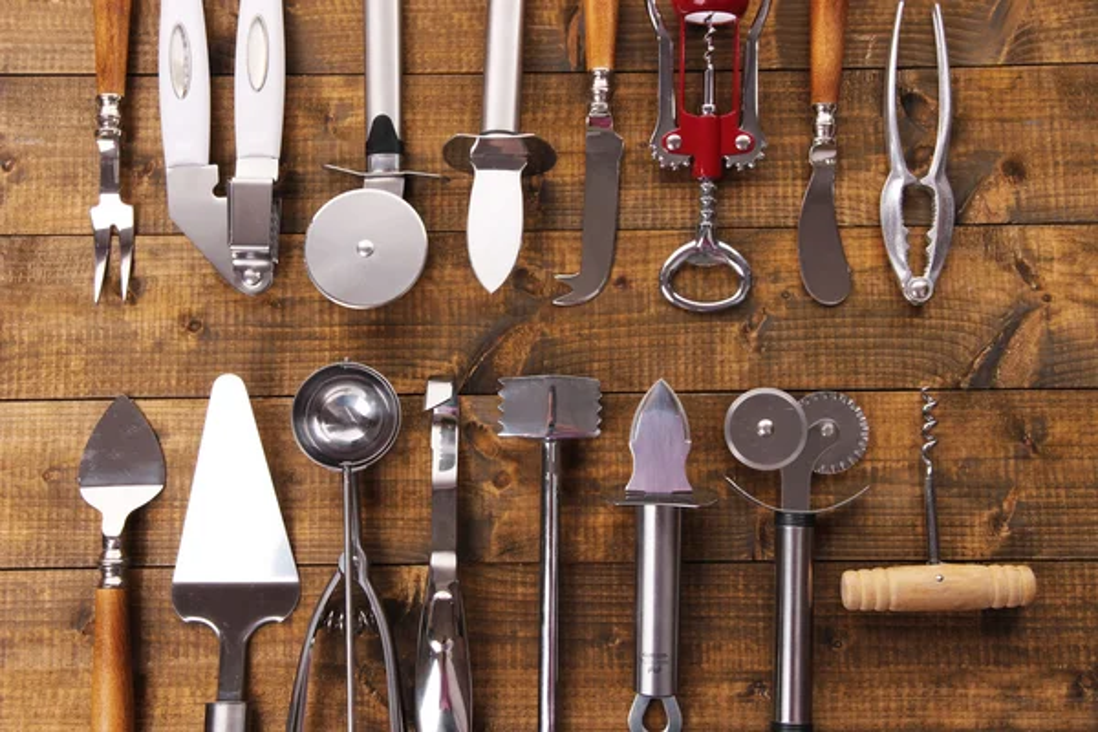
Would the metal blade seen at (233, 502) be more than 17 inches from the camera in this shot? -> Yes
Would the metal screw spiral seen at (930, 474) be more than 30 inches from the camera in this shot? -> Yes
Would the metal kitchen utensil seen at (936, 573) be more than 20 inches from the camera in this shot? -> Yes
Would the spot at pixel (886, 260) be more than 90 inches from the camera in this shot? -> No
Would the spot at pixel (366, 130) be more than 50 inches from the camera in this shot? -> No
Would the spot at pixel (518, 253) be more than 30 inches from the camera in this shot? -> Yes
